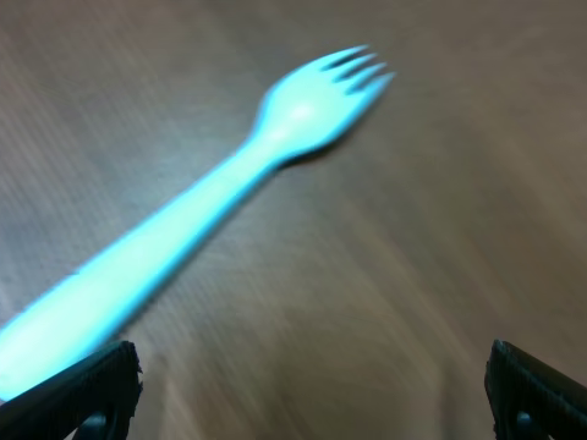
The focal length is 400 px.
| claw tip to the white fork at pixel [312, 104] distance (mm) | 86 |
